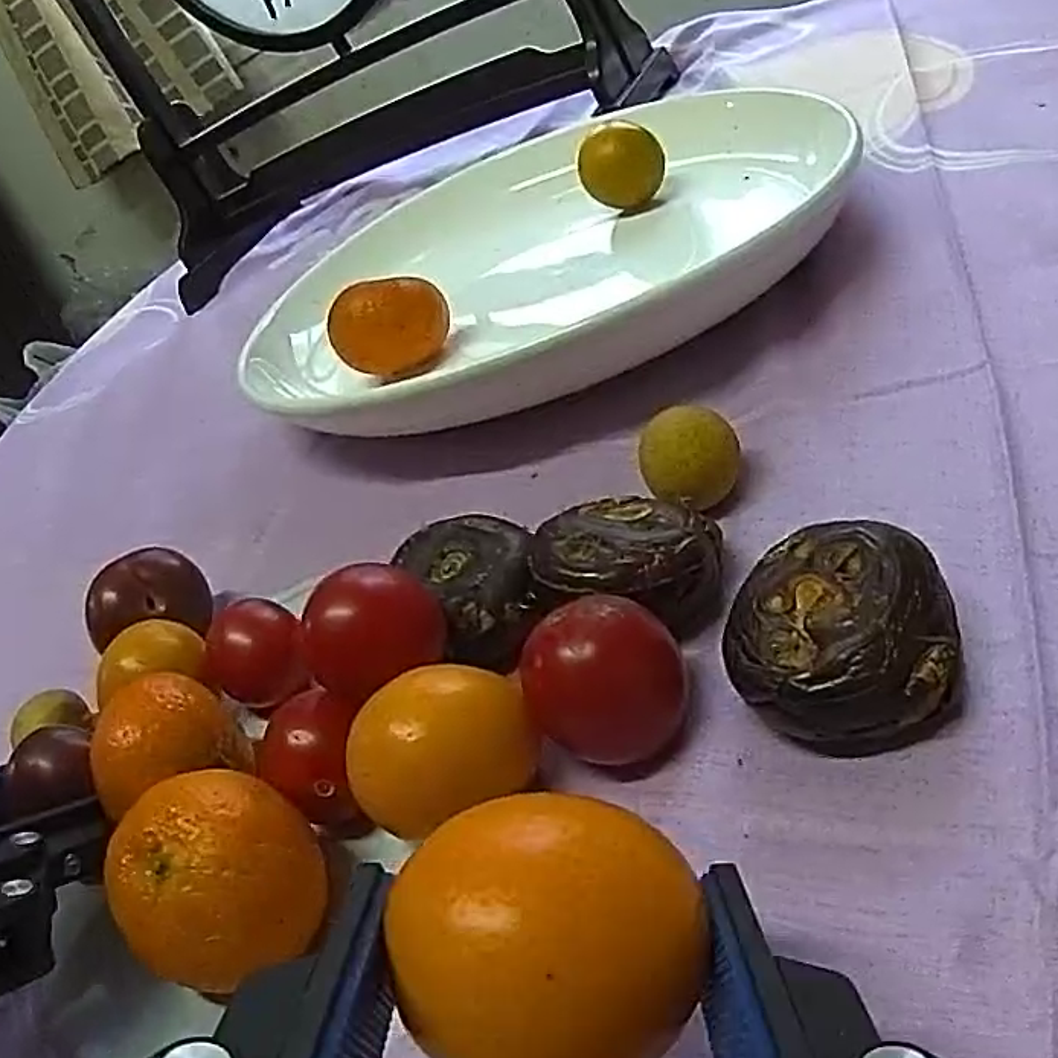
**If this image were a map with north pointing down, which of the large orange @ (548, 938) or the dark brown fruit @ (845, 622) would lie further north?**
the large orange

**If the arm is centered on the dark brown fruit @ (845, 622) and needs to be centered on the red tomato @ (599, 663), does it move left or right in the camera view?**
left

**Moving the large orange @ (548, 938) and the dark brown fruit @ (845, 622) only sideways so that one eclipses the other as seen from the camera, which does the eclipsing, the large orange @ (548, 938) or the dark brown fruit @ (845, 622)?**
the large orange

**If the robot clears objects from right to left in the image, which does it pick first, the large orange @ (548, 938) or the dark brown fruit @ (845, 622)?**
the dark brown fruit

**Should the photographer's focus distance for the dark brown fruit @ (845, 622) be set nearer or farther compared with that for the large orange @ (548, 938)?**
farther

